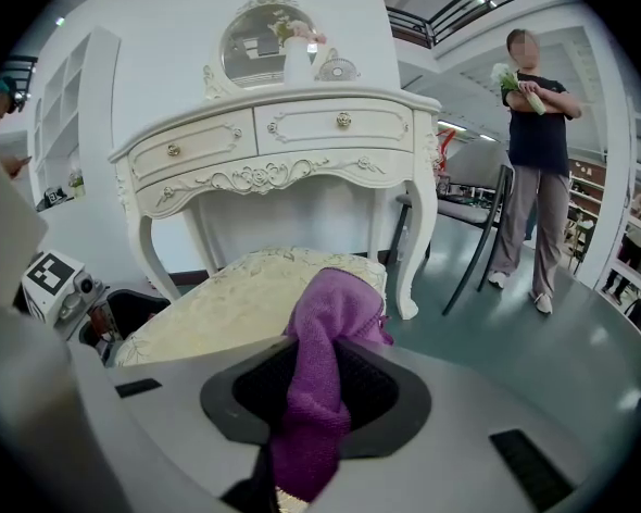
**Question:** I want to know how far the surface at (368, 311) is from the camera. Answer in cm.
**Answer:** Maybe 11.2 cm.

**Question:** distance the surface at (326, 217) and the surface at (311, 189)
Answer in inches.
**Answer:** They're about 6.6 in apart.

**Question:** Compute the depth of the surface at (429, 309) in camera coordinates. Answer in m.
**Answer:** Depth: 0.659 m.

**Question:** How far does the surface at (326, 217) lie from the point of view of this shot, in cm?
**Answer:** I'd estimate 85.0 cm.

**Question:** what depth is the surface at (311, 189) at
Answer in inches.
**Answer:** Depth: 30.4 in.

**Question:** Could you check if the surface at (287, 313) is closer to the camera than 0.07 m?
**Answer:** no

